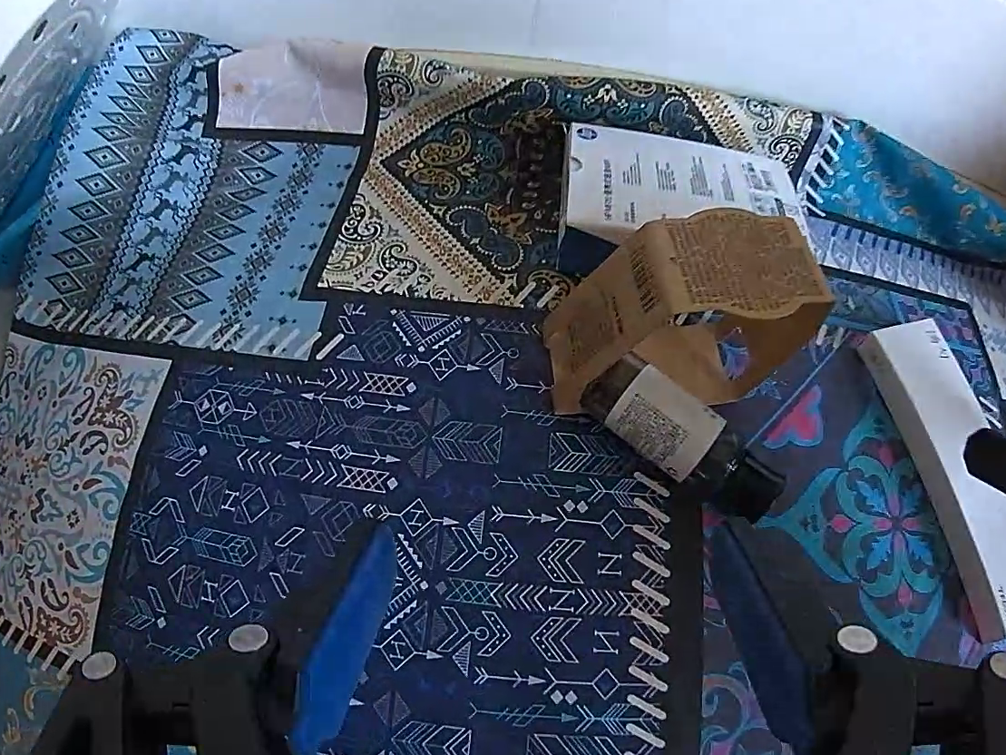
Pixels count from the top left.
Would you mind estimating how wide the small dark bottle is? A rough figure will do. Answer in a sentence.
It measures about 27 millimetres.
Guess how far the white printed box is from the lens. A rough figure will do. Answer in a sentence.
It's roughly 242 millimetres from the lens.
Need the closer of the brown cardboard sleeve and the patterned blue cloth to the camera. Tell me briefly.
The brown cardboard sleeve, by the look of it.
